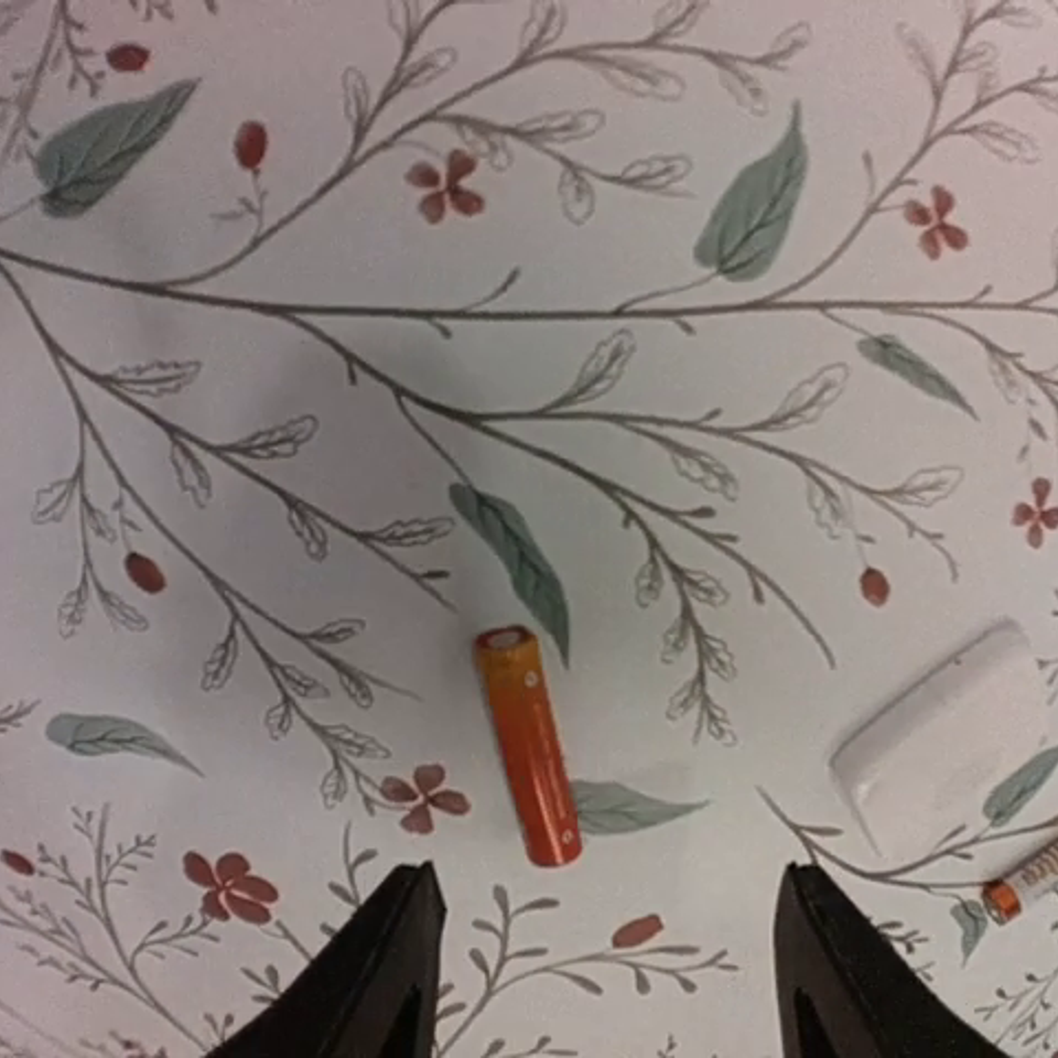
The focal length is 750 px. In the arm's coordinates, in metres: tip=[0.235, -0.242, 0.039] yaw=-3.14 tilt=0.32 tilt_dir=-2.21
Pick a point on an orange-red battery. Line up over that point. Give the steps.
Orange-red battery: at (508, 651)
Where the gripper would land: (572, 792)
Offset right in the picture ≈ -0.010 m
Offset up in the picture ≈ 0.026 m
Picture right, in the arm's axes = (cos(yaw), sin(yaw)) = (cos(-3.14), sin(-3.14)) = (-1.000, -0.002)
Picture up, in the arm's axes = (-sin(yaw), cos(yaw)) = (0.002, -1.000)
Move = offset right × picture right + offset up × picture up = -0.010 × (-1.000, -0.002) + 0.026 × (0.002, -1.000) = (0.010, -0.026) m
New position = tip + move = (0.235, -0.242) + (0.010, -0.026) = (0.245, -0.268) m
Length of the move = √(0.010² + (-0.026)²) = 0.028 m
Lined up already (within 0.02 m)? 0.028 ≥ 0.02, so no
